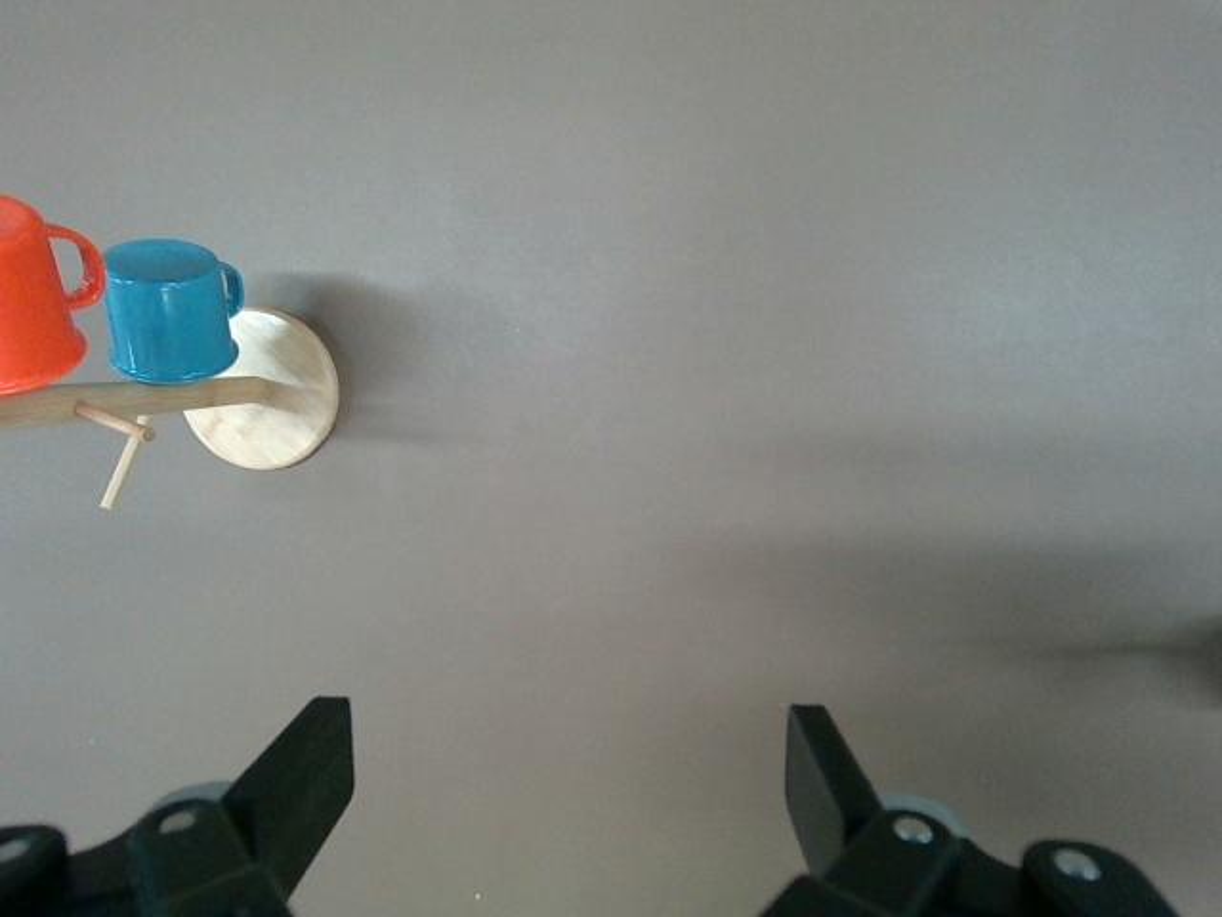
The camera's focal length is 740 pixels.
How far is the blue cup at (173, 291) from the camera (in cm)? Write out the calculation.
Real size ≈ 9.1 cm
Opposite edges: (173, 239), (173, 383)
Apparent size = 383 - 239 = 144 px
Distance from the camera = focal length × real size / apparent size = 740 × 9.1 / 144 = 46.8 cm
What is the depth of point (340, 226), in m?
0.583
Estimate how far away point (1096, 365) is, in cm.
56.7
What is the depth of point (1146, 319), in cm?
56.0
